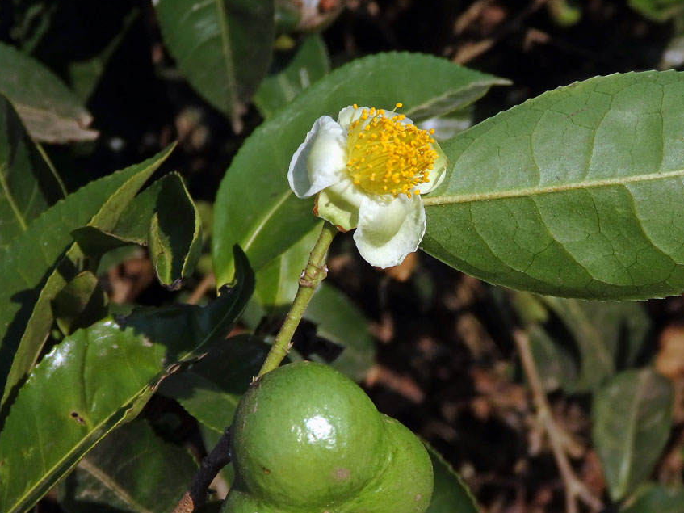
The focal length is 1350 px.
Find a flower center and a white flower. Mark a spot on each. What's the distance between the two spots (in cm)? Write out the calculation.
Flower center: pixel (388, 153), depth ≈ 19.9 cm
White flower: pixel (371, 178), depth ≈ 19.6 cm
Offset across the image ≈ 0.5 cm
Depth offset = 19.9 - 19.6 = 0.3 cm
Distance = sqrt(offset across the image^2 + depth offset^2) = sqrt(0.5^2 + 0.3^2) = 0.6 cm
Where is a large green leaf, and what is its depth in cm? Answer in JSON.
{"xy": [639, 187], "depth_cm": 19.8}
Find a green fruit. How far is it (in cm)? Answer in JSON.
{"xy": [314, 485], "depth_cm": 17.6}
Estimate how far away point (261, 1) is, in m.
0.262
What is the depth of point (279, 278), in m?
0.254
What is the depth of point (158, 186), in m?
0.213
